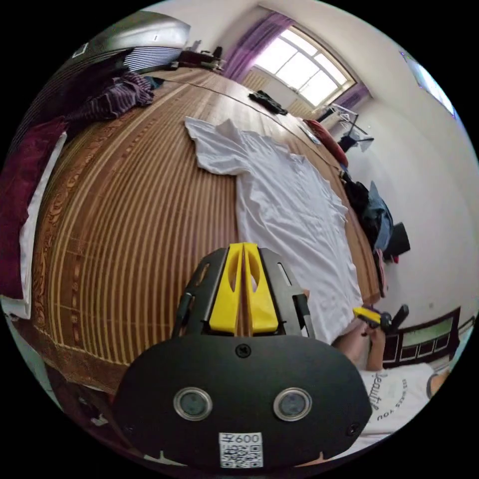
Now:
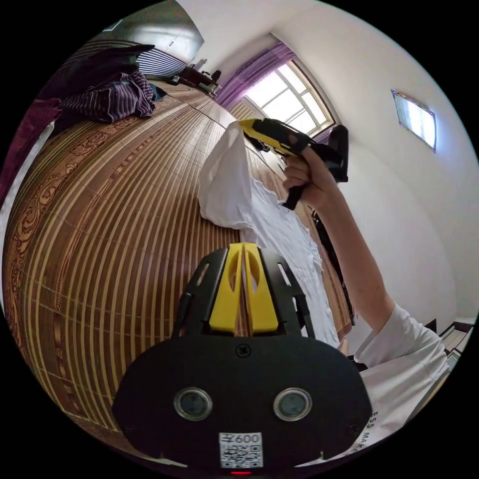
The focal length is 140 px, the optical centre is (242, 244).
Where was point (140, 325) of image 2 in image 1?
[139, 257]
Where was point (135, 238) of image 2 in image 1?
[141, 194]
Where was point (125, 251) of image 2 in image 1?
[132, 204]
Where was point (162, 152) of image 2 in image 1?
[164, 128]
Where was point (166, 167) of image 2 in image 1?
[167, 139]
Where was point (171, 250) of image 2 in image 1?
[171, 200]
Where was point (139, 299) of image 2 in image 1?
[140, 237]
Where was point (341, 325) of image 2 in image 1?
[367, 293]
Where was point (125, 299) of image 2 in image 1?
[130, 237]
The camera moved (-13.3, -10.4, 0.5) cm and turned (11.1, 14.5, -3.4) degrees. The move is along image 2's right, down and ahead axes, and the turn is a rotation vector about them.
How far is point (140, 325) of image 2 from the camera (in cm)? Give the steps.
Same point in image 1: (139, 257)
Lens distortion: too large to triangulate
Estimated depth ≈ 22.6 cm
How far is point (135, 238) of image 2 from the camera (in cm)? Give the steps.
Same point in image 1: (141, 194)
Lens distortion: too large to triangulate
Estimated depth ≈ 29.9 cm
